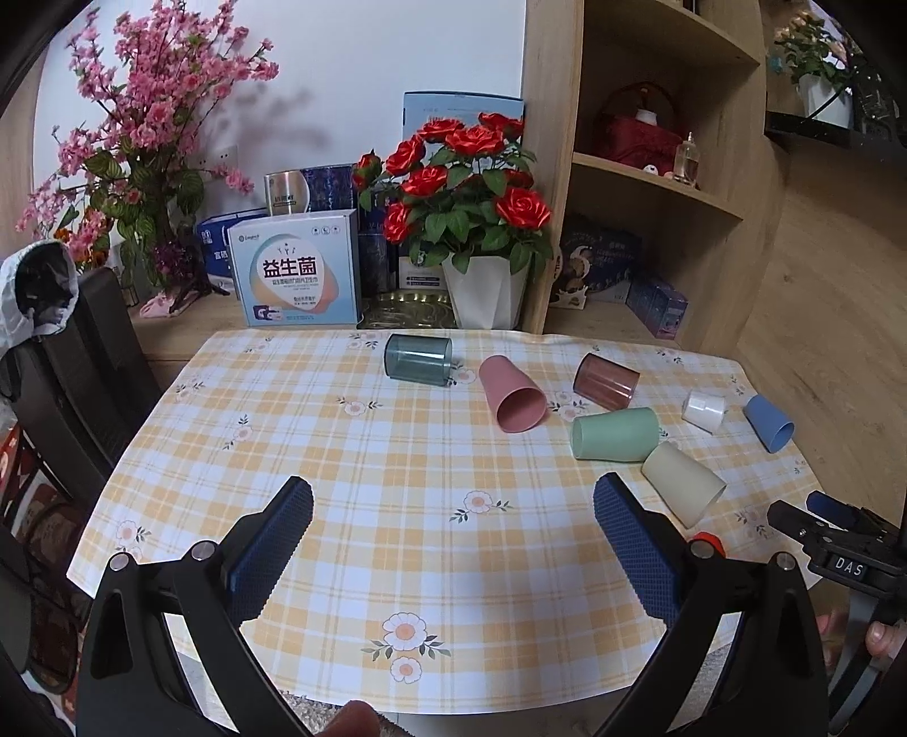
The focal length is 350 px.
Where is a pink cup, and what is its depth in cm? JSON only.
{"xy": [508, 390], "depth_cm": 42.5}
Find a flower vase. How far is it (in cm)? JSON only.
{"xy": [486, 295], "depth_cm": 60.3}
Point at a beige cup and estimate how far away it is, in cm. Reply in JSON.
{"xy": [687, 487], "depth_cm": 32.1}
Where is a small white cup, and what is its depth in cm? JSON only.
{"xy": [703, 410], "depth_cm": 45.1}
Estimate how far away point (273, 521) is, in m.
0.081
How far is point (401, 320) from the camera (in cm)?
74.2
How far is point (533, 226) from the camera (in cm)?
44.8
